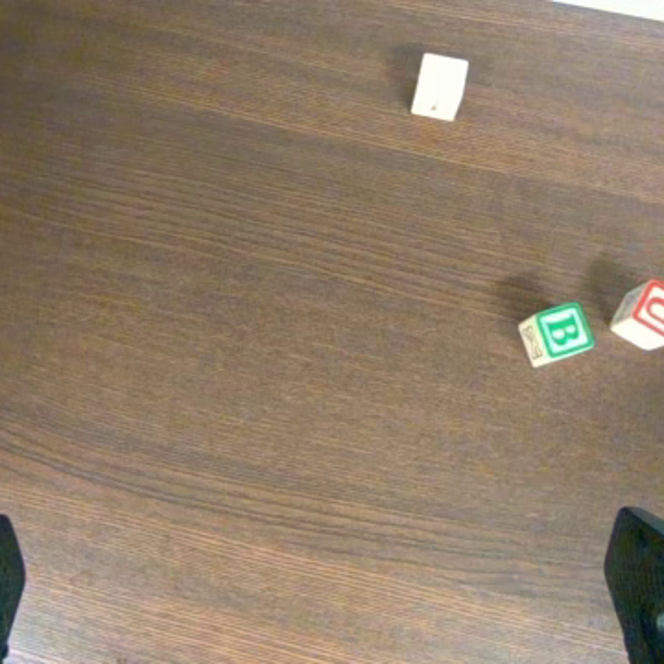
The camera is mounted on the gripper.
Give the depth of the block at (x=655, y=310) relative to the camera.

~36.9cm

Which side of the fingers is the block at (x=655, y=310) on, and how far over?

20.9cm right

